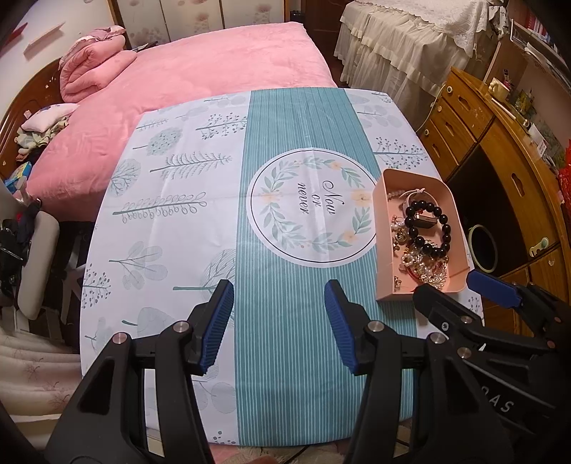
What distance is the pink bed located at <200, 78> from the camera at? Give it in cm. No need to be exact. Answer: It's about 79 centimetres away.
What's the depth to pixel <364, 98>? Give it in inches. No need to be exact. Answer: About 18 inches from the camera.
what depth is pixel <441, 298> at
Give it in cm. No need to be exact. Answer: It's 10 centimetres away.
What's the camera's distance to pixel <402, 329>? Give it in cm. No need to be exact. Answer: Roughly 23 centimetres.
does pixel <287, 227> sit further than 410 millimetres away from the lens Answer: no
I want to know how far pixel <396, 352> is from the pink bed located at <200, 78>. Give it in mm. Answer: About 1091 millimetres.
